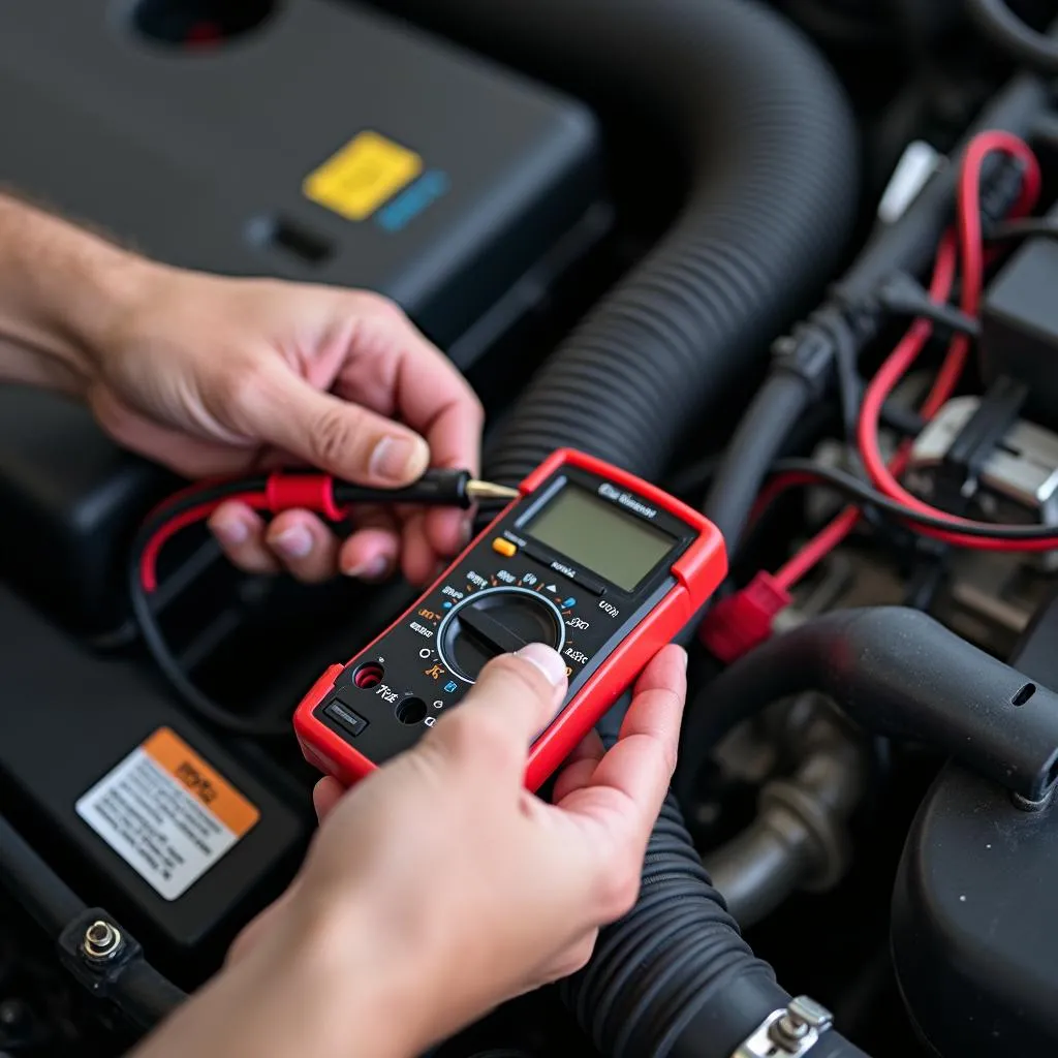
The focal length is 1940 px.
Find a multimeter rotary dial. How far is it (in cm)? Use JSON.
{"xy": [496, 627], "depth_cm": 58.5}
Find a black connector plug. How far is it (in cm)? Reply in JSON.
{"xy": [428, 492], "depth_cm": 63.7}
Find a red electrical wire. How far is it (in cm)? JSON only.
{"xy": [914, 350], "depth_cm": 68.4}
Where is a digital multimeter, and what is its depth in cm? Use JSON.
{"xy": [517, 596], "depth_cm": 59.7}
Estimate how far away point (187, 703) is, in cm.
66.6
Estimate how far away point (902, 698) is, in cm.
56.4
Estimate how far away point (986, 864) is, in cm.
54.3
